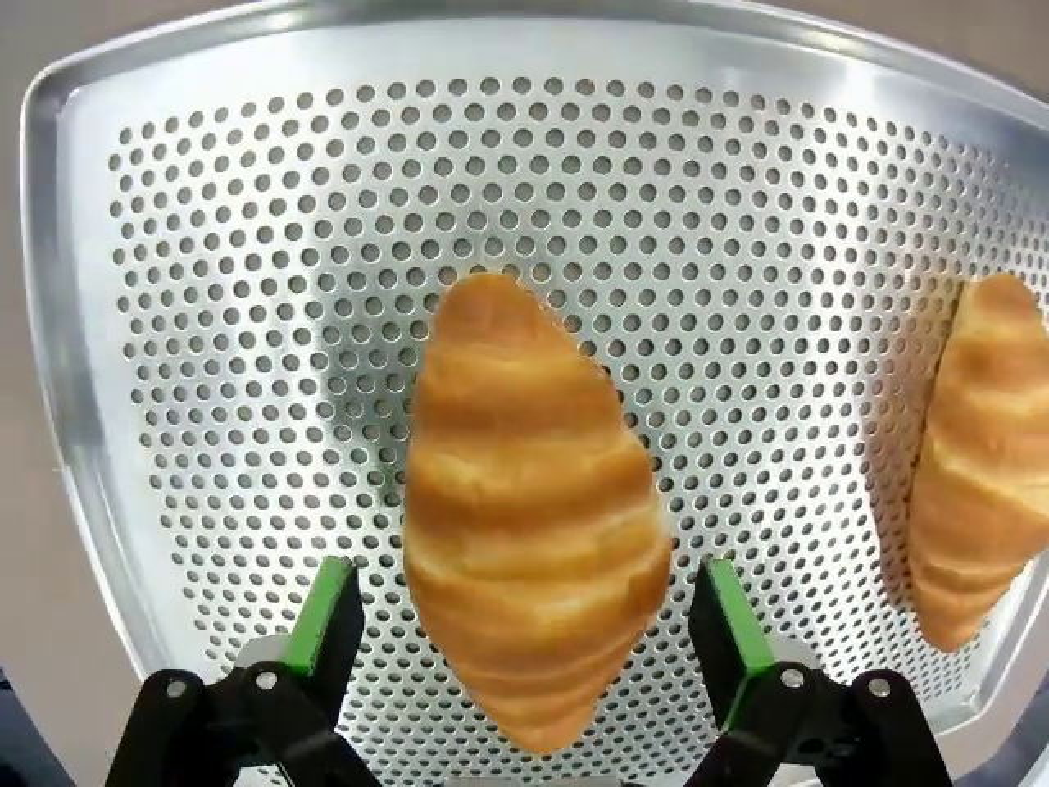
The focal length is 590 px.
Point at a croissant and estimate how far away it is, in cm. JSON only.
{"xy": [520, 494], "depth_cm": 12.6}
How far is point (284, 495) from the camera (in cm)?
16.5
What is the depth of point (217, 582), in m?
0.173
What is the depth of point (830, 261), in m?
0.157
